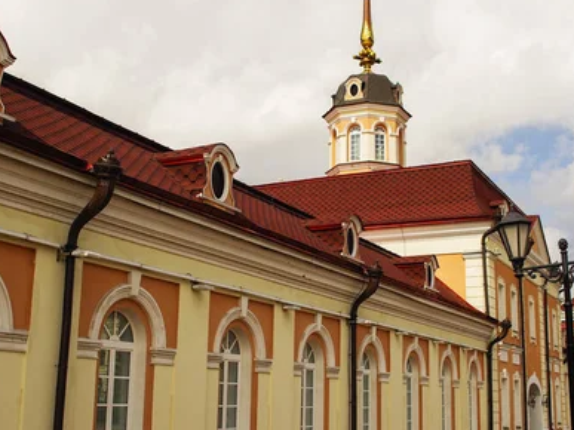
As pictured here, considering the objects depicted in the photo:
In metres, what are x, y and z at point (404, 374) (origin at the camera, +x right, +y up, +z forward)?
(2.65, -3.61, 20.28)

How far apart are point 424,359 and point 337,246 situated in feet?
18.0

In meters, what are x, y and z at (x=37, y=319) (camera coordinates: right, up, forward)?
(-2.74, -1.15, 9.85)

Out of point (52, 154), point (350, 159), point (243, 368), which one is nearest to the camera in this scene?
point (52, 154)

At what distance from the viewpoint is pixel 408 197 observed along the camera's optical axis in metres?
29.3

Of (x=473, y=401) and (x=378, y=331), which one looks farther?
(x=473, y=401)

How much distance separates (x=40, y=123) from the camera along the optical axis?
1146cm

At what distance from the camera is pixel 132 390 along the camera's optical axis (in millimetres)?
11653

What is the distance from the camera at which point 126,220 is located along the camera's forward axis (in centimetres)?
1125

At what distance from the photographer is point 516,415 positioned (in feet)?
98.7

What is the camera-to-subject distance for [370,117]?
37409mm

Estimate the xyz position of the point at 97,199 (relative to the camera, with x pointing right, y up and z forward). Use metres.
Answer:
(-2.18, 0.18, 10.29)

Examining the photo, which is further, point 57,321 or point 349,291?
point 349,291

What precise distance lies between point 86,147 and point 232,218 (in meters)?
2.39

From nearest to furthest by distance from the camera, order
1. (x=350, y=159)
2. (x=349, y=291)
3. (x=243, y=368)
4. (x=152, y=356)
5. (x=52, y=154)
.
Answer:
1. (x=52, y=154)
2. (x=152, y=356)
3. (x=243, y=368)
4. (x=349, y=291)
5. (x=350, y=159)

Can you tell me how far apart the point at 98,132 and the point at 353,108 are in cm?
2516

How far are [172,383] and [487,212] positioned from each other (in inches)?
692

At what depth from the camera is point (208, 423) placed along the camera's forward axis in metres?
12.9

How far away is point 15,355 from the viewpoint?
9.54 meters

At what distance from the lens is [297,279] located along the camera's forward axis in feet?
50.8

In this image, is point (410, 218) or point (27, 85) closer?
point (27, 85)

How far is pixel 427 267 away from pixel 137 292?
12240 millimetres

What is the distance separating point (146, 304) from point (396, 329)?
9.21 meters
